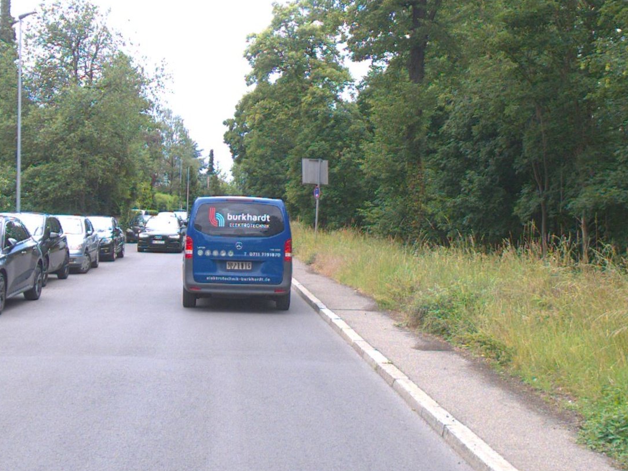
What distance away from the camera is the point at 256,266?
14998 millimetres

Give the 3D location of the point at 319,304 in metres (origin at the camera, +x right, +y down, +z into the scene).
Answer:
(0.09, 1.15, 16.43)

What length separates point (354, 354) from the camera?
11.1 m

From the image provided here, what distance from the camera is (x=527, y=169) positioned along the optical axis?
125 ft

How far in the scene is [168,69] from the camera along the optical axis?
175ft

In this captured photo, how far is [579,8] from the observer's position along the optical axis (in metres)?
30.9

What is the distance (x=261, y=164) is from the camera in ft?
252

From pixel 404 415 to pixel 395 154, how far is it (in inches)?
875

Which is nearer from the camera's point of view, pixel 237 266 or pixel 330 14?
pixel 237 266

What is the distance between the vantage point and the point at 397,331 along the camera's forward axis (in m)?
12.9

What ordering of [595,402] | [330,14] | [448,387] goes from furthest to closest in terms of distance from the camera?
[330,14], [448,387], [595,402]

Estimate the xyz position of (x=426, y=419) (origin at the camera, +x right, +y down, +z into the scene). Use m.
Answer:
(0.88, 1.38, 7.48)

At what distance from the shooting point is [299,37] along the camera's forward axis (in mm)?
58542

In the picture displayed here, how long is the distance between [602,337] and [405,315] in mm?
4932

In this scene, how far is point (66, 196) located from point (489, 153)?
2423cm

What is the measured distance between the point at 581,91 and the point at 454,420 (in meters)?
24.3

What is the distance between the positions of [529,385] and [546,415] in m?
1.29

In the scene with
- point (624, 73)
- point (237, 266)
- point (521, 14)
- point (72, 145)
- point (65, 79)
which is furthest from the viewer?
point (65, 79)

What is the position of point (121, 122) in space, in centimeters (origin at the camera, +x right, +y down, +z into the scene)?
(-1147, -641, 5507)

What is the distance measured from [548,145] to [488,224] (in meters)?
6.66

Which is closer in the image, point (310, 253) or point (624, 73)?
point (624, 73)

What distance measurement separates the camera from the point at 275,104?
57.7 metres

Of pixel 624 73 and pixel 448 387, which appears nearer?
pixel 448 387
